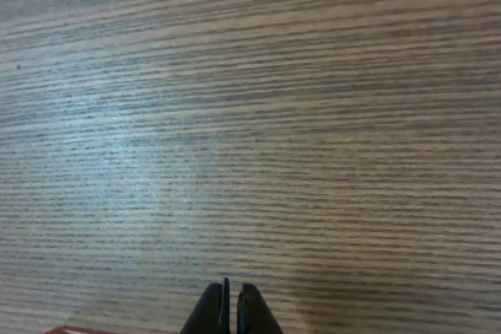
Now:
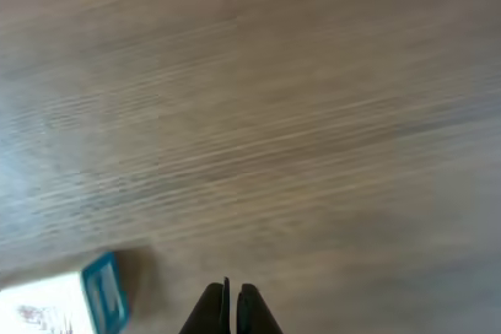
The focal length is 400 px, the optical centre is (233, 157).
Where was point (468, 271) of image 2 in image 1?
out of view
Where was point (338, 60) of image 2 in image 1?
out of view
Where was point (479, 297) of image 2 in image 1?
out of view
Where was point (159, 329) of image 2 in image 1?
out of view
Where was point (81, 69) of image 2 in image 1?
[319, 101]
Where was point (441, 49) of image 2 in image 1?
out of view
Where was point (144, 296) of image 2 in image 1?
out of view
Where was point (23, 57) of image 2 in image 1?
[246, 69]
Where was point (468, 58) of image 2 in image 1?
out of view
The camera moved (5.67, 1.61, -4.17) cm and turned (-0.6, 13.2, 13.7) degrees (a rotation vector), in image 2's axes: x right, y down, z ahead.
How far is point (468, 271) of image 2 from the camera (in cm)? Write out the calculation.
In image 1: out of view, so can't triangulate
Depth by eye ≈ 15.8 cm
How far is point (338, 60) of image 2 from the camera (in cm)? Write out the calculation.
In image 1: out of view, so can't triangulate
Depth by eye ≈ 16.1 cm
